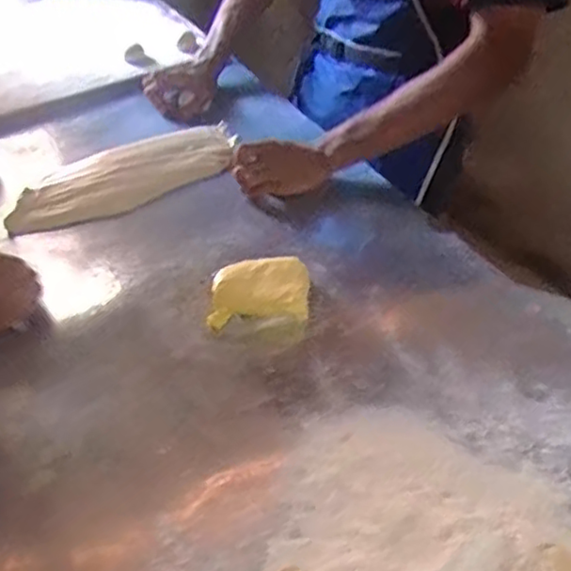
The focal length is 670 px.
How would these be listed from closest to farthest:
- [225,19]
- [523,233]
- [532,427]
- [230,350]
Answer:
[532,427] → [230,350] → [225,19] → [523,233]

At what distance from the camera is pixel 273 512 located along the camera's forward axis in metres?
0.572

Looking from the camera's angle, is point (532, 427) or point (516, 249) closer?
point (532, 427)

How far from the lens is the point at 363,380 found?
2.253 ft

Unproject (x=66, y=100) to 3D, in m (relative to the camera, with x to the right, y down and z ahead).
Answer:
(-0.341, -0.286, 1.036)

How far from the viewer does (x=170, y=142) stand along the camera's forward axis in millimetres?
979

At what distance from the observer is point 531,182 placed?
6.267ft

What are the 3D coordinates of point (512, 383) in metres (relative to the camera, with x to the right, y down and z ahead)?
(0.225, 0.099, 0.685)

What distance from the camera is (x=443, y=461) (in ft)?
1.989

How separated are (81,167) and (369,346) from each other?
479 millimetres

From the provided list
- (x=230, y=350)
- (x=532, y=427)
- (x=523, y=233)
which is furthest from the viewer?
(x=523, y=233)

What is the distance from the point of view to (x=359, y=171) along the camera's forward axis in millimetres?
924

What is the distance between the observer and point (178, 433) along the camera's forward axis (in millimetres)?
639

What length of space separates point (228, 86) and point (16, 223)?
50.0cm

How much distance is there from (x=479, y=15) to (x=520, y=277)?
1369mm

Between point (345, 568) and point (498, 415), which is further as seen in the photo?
point (498, 415)

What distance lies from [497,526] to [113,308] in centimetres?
45.8

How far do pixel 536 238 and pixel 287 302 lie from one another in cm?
146.2

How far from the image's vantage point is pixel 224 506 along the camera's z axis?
0.578 m

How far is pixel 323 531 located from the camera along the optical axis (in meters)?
0.555

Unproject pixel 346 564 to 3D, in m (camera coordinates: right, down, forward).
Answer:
(0.049, 0.225, 0.528)

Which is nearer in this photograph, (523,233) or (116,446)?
(116,446)

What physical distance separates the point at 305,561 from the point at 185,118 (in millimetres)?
770
